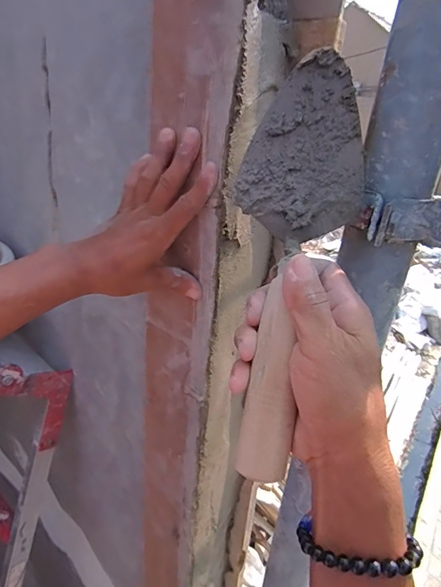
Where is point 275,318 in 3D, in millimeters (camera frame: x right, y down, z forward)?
(33, 15, 235)

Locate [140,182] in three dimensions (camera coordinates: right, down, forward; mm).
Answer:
(-75, -104, 368)

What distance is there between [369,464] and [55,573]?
7.783 feet

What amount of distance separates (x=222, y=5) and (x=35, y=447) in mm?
675

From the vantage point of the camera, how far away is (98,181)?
0.47 meters

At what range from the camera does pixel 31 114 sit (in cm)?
53.0

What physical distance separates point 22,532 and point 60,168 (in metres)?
0.61

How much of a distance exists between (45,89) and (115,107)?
0.481 ft

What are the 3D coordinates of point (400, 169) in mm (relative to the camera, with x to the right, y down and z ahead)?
(132, -91, 286)

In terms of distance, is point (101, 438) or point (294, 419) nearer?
point (294, 419)

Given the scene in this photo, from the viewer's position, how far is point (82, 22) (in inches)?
16.51

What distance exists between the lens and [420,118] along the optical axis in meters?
0.27

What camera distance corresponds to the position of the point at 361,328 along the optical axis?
0.718ft

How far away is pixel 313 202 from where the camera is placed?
0.915 ft

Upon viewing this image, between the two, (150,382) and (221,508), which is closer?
(150,382)

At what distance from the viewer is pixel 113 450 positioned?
2.095 feet

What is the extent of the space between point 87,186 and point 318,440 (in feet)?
1.37

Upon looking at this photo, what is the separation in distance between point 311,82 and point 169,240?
0.17m

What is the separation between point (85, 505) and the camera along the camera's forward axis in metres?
0.79

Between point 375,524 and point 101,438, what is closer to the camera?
point 375,524

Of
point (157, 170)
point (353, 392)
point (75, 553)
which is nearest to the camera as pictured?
point (353, 392)

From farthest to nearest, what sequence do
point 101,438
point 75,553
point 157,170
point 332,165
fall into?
point 75,553
point 101,438
point 157,170
point 332,165

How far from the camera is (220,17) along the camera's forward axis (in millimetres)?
297
